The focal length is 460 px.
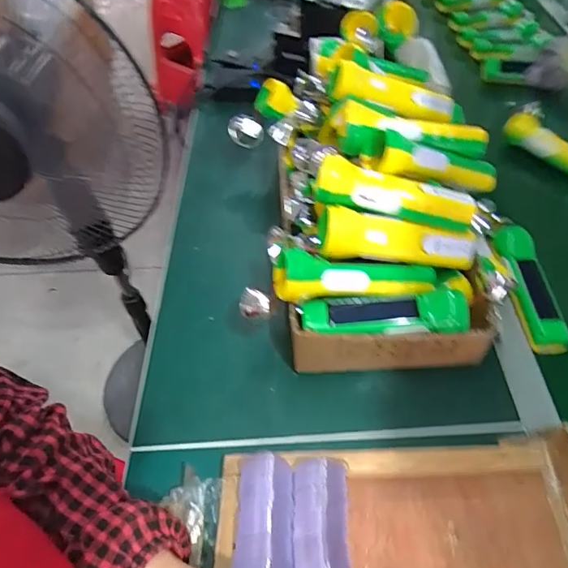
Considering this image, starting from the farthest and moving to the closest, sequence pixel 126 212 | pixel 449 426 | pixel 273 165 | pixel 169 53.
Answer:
1. pixel 169 53
2. pixel 126 212
3. pixel 273 165
4. pixel 449 426

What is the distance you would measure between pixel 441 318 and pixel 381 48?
42.4cm

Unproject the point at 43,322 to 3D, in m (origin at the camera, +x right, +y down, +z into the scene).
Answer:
(-0.764, 0.123, 1.554)

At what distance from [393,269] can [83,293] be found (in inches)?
52.76

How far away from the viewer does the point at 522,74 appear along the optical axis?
945 mm

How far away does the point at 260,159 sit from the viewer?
69.6 centimetres

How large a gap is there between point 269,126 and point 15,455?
1.659ft

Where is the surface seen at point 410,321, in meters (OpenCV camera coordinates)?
(0.127, 0.038, 0.455)

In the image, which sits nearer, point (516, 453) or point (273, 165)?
point (516, 453)

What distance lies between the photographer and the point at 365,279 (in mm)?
451

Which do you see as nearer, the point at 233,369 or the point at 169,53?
the point at 233,369

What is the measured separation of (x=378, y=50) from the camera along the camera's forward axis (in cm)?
65.7

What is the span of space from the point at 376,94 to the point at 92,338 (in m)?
1.274

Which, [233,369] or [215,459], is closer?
[215,459]

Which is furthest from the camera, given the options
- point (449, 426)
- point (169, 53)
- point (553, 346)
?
point (169, 53)

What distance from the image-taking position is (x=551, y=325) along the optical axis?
509mm

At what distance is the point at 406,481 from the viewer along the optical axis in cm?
42.5

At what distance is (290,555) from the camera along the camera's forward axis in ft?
1.261

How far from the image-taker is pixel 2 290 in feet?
5.232

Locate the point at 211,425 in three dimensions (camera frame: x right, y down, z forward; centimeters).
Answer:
(-7.3, 14.5, 48.1)

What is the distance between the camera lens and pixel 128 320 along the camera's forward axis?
5.036 feet

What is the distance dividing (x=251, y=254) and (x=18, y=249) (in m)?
0.378

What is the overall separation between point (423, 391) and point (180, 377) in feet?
0.879
